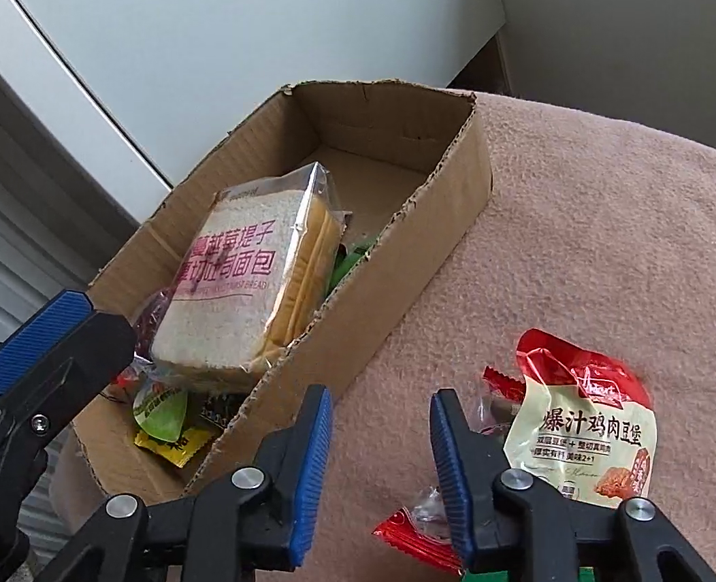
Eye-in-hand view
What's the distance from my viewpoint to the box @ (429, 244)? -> 19 cm
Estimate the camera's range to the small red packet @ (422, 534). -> 13 cm
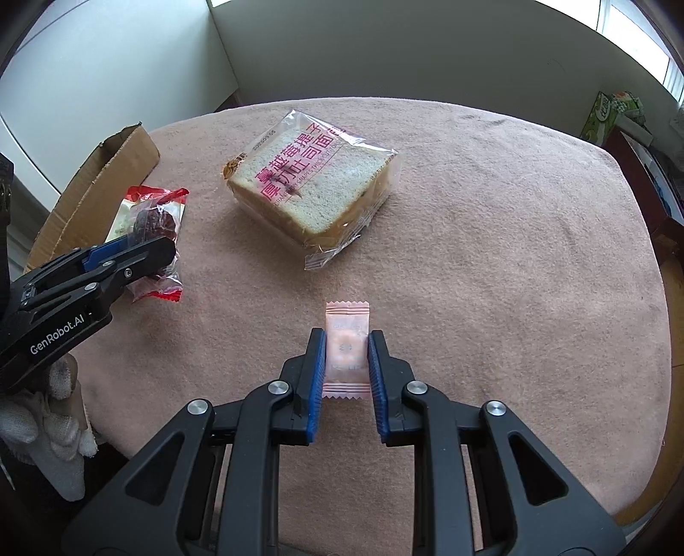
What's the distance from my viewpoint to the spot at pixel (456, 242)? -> 16 cm
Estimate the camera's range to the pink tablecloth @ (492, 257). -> 16 cm
